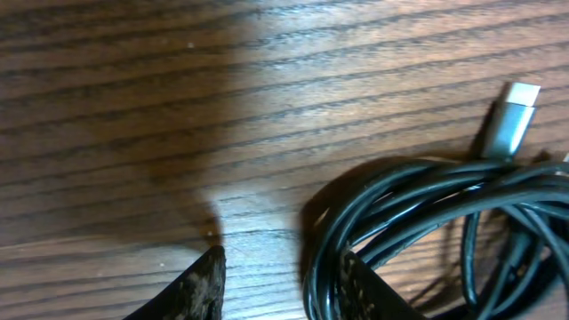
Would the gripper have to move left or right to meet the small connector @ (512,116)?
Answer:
right
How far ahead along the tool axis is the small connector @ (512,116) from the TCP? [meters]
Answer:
approx. 0.029 meters
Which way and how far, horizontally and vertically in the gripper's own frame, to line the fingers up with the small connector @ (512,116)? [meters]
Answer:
right: 0.082 meters, then up: 0.042 meters
